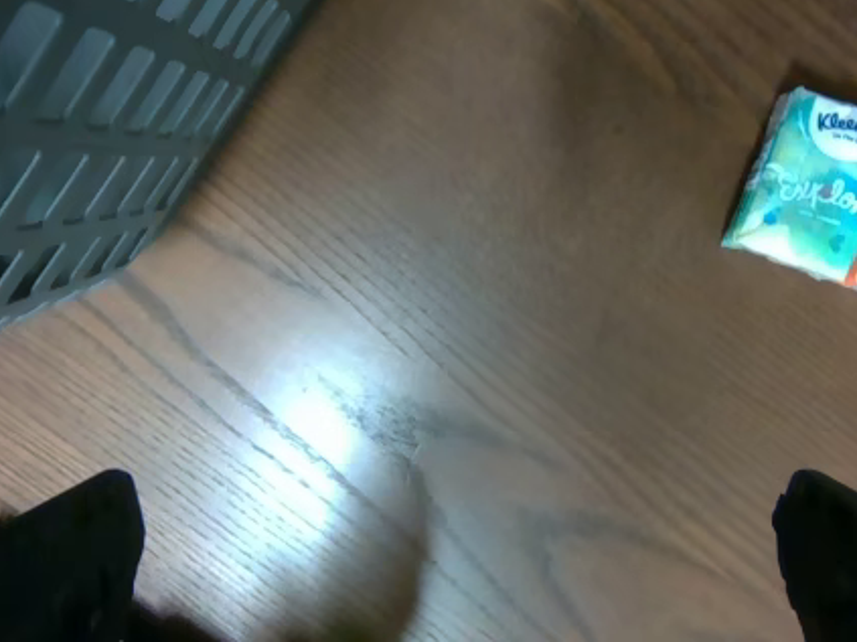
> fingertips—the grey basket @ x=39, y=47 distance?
0.143 m.
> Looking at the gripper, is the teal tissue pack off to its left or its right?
Right.
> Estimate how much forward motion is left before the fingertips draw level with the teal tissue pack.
0.199 m.
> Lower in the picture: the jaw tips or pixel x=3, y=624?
Pixel x=3, y=624.
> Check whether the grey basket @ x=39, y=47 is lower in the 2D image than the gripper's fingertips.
No.
